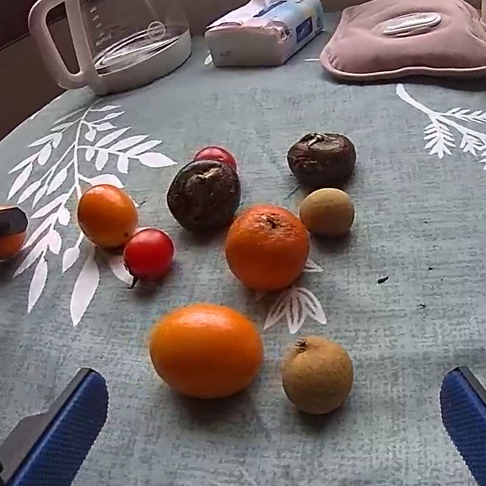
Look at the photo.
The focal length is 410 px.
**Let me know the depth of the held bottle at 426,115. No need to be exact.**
not in frame

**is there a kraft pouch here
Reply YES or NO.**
NO

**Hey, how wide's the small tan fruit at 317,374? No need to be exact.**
25 mm

